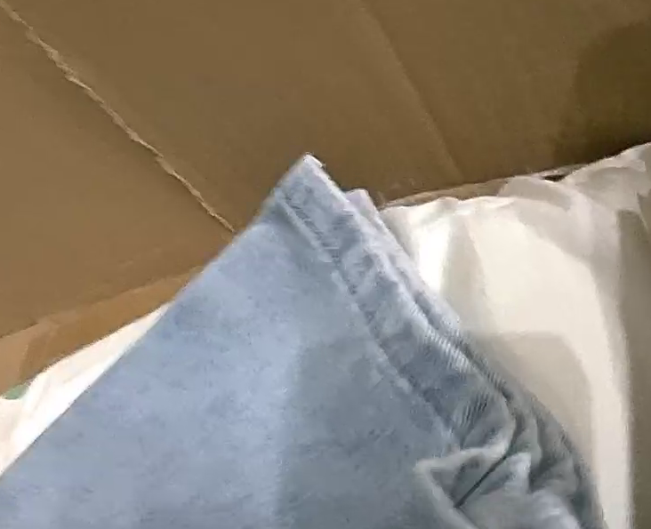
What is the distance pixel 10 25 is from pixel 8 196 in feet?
0.402

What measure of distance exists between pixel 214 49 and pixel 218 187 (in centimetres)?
7.7

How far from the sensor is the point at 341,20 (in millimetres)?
183

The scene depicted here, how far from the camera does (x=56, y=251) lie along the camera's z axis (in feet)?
1.060

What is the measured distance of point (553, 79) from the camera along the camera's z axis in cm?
18.3

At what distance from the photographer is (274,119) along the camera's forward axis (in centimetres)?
22.4

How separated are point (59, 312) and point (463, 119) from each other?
0.322 metres

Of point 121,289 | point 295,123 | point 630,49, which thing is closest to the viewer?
point 630,49

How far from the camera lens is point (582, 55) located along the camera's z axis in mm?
172

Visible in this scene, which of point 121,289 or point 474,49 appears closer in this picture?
point 474,49

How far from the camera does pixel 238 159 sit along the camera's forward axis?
24.5 centimetres

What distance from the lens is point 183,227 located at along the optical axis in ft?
0.939

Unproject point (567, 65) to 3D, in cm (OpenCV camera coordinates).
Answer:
(8.4, -7.8, 17.6)

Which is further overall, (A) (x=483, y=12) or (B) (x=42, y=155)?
(B) (x=42, y=155)

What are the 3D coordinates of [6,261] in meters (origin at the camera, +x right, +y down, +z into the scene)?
(-0.226, -0.015, 0.343)

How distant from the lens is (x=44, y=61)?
212 millimetres

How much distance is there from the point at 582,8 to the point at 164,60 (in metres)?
0.156
